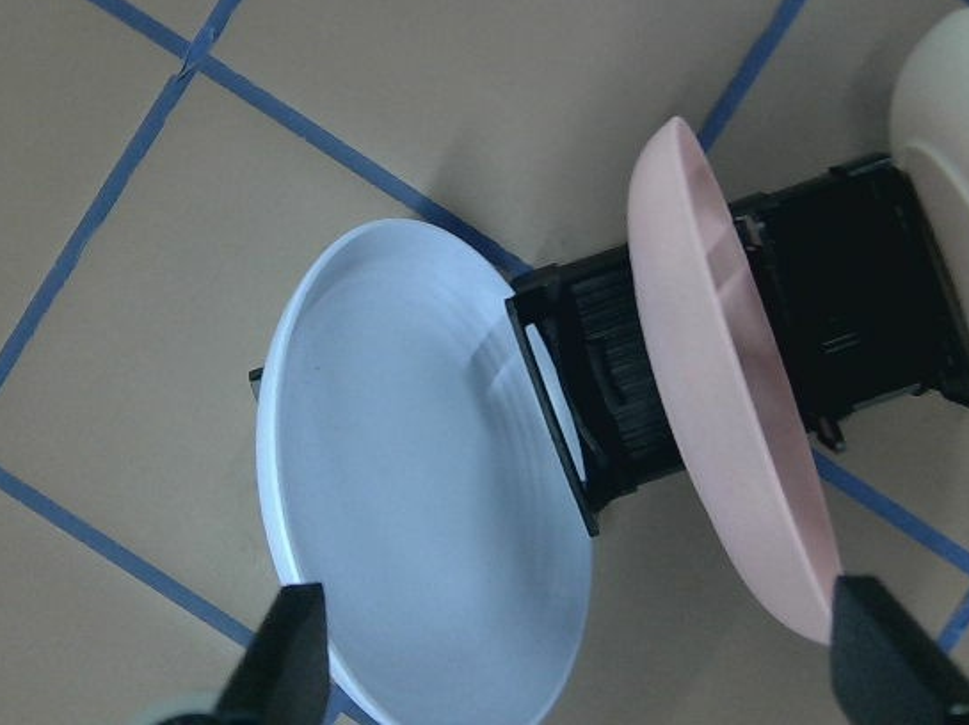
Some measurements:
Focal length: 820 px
Q1. Along the gripper's pointing direction, how far is the fingertip plane from the pink plate?
A1. approximately 0.083 meters

Q2. Point to a blue plate, then give the depth in m.
A2. (416, 477), 0.331 meters

